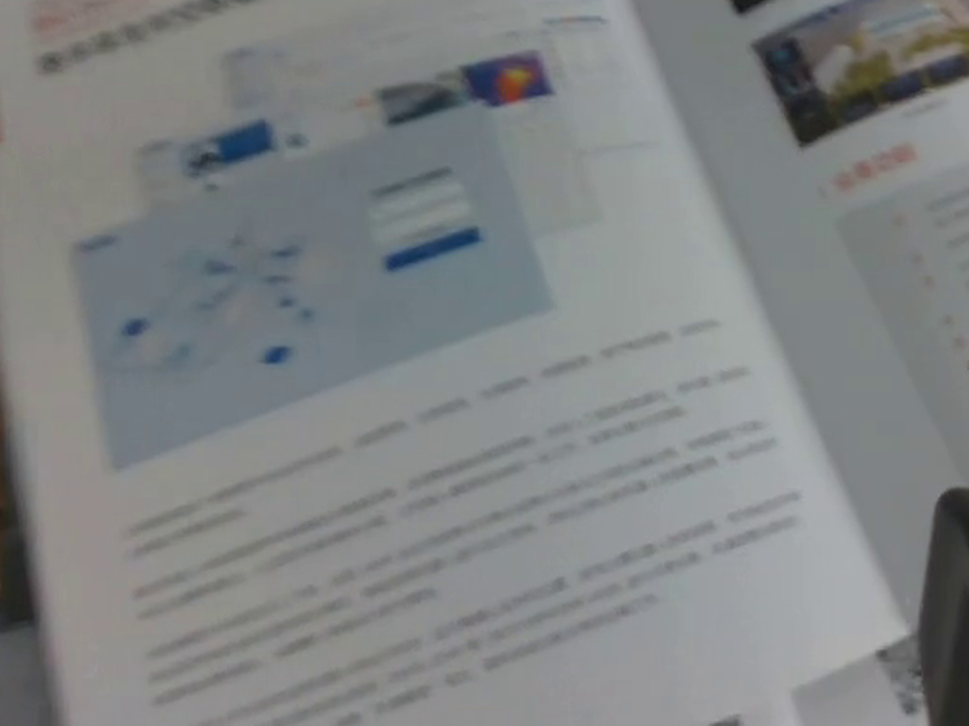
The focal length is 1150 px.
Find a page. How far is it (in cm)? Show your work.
Pixel: (407, 410)
Opposite edges: (5, 378), (734, 252)
Span in the image = √((734 − 5)² + (378 − 252)²) = 740 px
True span ≈ 21.4 cm
Distance from the camera = focal length × true span ÷ span in the image = 1150 × 21.4 ÷ 740 = 33.3 cm
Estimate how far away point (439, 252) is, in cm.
33.7
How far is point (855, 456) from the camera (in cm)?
31.9
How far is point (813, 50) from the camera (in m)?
0.349
